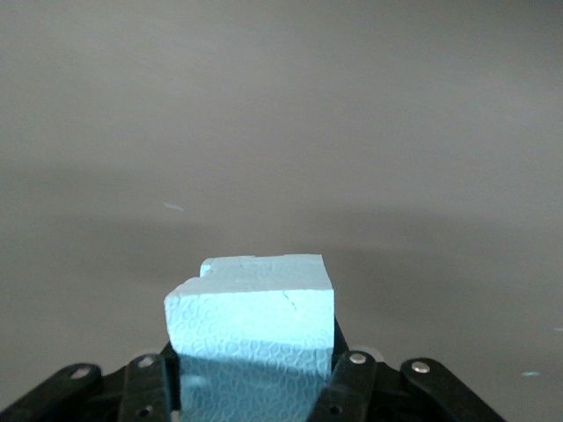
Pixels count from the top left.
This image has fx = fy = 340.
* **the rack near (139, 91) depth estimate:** Not in the image
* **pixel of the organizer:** No organizer in view
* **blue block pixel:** (253, 330)
